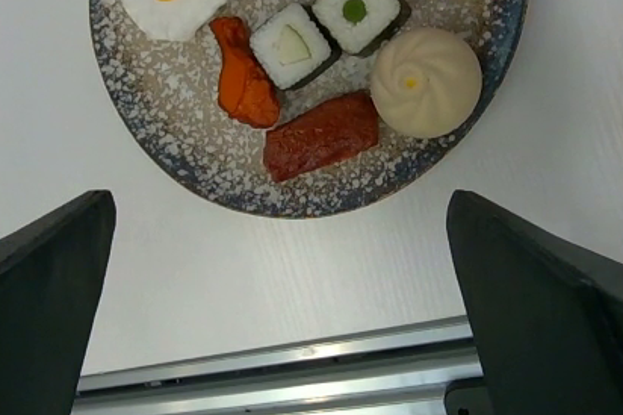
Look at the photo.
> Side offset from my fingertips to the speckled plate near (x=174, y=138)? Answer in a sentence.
The lateral shift required before the jaws line up with the speckled plate near (x=174, y=138) is 7.1 cm to the left.
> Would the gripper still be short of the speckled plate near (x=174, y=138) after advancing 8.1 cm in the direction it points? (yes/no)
Yes.
